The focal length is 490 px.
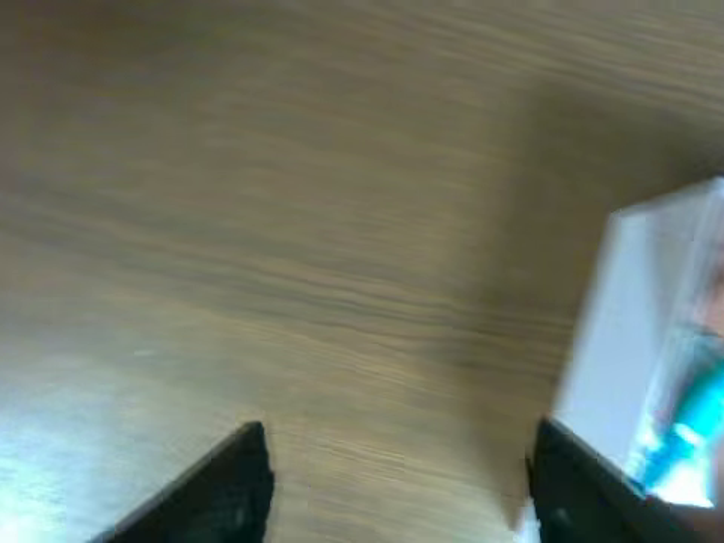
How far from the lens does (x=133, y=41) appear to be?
0.966ft

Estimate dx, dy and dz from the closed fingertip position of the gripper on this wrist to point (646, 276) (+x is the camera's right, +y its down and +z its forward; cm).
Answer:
(12.7, -3.1, 12.4)

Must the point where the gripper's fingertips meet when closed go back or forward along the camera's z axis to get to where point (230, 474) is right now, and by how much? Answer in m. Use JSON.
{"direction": "back", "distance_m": 0.019}

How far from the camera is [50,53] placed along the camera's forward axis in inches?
11.72

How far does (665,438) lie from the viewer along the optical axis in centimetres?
21.5

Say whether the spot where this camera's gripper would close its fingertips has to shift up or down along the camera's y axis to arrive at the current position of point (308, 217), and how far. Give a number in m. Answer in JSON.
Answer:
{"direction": "up", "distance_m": 0.064}

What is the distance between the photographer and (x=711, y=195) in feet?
0.60

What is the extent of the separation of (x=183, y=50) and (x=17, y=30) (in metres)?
0.10

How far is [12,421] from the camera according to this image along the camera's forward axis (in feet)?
0.95

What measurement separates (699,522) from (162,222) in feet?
1.13

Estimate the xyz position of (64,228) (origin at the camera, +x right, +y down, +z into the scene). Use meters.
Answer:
(-0.168, -0.024, 0.292)

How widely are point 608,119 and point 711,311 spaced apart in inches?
4.88

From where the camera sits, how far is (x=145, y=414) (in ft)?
0.93

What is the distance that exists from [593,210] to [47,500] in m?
0.35

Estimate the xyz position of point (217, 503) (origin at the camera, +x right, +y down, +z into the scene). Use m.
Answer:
(-0.020, 0.033, 0.071)

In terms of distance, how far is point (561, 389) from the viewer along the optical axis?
266 millimetres

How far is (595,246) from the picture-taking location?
268 mm

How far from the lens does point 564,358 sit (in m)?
0.27

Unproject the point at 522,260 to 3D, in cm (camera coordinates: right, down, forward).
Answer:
(9.1, -0.6, 27.1)

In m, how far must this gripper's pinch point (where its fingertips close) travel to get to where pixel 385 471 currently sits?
0.19

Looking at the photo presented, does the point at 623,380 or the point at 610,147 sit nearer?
the point at 623,380

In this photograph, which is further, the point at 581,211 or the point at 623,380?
the point at 581,211

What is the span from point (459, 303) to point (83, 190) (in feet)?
0.73

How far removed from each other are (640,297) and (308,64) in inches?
8.63
